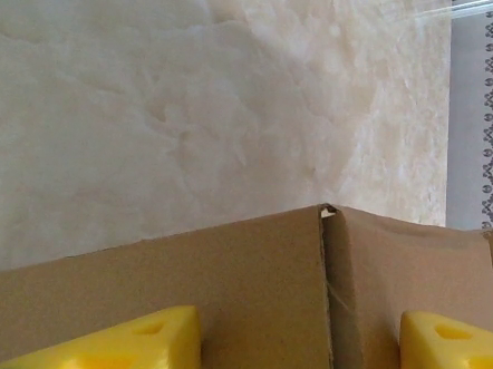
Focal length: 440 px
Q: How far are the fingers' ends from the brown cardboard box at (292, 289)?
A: about 1.6 cm
